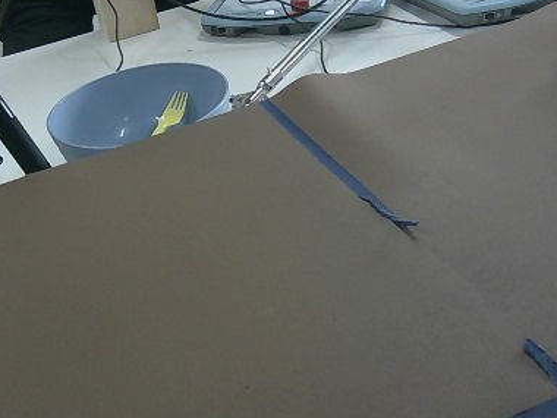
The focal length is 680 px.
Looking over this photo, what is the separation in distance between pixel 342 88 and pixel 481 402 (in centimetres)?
36.8

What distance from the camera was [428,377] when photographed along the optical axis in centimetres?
36.1

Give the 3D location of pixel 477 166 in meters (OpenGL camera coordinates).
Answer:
(0.144, 0.031, -0.515)

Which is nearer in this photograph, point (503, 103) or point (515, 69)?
point (503, 103)

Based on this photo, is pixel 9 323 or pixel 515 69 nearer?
pixel 9 323

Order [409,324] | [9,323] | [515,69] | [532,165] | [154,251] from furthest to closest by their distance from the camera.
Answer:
[515,69], [532,165], [154,251], [9,323], [409,324]

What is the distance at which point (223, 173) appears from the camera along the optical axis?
1.801 feet

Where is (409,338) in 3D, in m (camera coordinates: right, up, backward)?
(0.071, -0.071, -0.385)

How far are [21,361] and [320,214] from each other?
22.3cm

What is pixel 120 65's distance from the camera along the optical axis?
101.8 cm

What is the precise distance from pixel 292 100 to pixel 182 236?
21.2 cm

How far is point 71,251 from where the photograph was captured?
48.7 centimetres

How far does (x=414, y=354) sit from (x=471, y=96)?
0.304m

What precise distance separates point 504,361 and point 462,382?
0.026 meters

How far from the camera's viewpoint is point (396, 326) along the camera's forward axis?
1.290 feet

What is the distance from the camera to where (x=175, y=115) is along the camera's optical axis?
0.765 metres

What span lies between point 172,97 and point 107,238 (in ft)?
1.049

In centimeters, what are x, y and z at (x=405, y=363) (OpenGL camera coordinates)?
(6.6, -8.1, -37.1)

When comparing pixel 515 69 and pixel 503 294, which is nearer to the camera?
pixel 503 294

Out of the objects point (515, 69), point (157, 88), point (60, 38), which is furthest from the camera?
point (60, 38)

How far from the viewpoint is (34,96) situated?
99.1 centimetres

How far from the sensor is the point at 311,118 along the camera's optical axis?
60.9 centimetres

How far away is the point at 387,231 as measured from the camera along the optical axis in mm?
464
